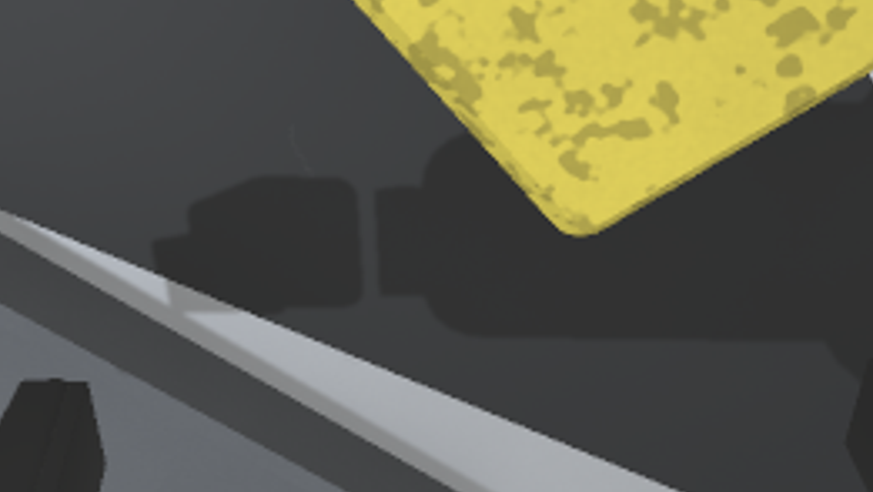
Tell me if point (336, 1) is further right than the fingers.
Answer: No.
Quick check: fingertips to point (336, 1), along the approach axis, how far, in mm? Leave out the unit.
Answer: 20
